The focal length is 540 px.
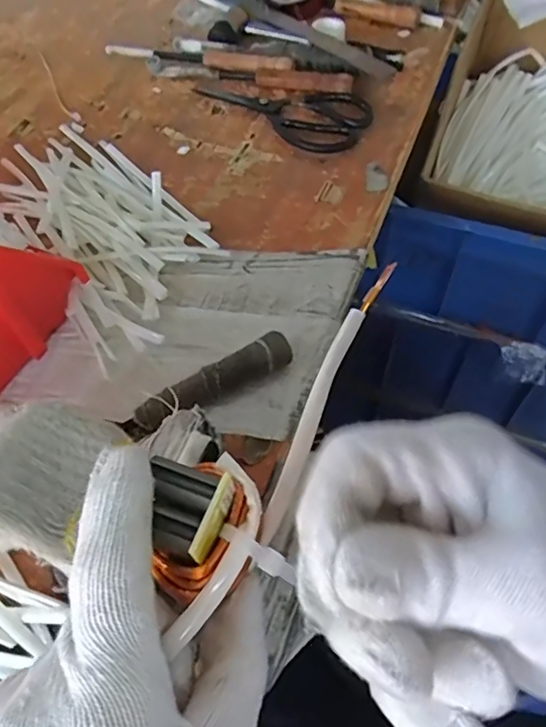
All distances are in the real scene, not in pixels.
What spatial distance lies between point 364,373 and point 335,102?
534mm

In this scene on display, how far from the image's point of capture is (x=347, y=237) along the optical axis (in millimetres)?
542

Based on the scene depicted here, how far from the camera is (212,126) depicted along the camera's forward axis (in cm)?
67.4

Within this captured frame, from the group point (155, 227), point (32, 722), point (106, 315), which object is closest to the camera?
point (32, 722)

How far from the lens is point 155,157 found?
2.086 ft

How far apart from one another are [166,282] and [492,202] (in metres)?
0.439

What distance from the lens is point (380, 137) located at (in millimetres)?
647

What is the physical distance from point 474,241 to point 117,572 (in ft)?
2.159

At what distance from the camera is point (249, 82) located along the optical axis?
722 mm

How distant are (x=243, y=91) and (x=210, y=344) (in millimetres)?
429

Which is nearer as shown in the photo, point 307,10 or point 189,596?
point 189,596

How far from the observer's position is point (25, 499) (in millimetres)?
275

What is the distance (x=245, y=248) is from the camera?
0.540m

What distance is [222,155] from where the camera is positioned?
63.4 centimetres

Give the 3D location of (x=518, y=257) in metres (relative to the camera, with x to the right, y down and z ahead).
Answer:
(0.310, -0.134, 0.686)

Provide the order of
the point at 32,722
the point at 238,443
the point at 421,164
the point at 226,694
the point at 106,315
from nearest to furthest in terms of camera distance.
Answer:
the point at 32,722 < the point at 226,694 < the point at 238,443 < the point at 106,315 < the point at 421,164

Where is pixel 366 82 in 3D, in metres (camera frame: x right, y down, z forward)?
(0.120, -0.361, 0.698)

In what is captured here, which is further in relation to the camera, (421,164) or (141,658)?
(421,164)

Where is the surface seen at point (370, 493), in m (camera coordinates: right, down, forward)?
(0.031, 0.041, 0.172)

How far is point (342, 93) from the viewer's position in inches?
27.09

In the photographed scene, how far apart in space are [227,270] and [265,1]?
1.908ft

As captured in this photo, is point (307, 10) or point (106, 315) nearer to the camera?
point (106, 315)

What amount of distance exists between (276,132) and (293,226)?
6.67 inches
